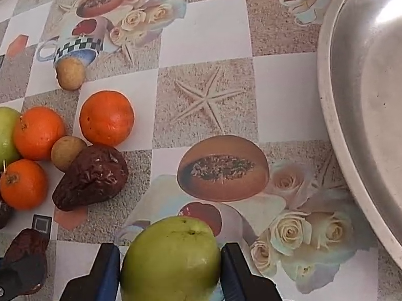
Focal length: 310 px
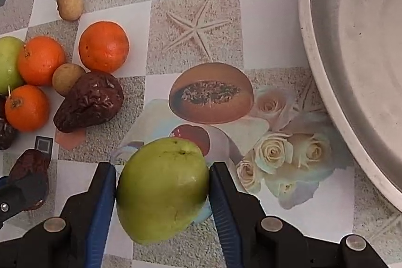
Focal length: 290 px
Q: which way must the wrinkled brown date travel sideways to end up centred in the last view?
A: right
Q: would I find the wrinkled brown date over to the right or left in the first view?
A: left
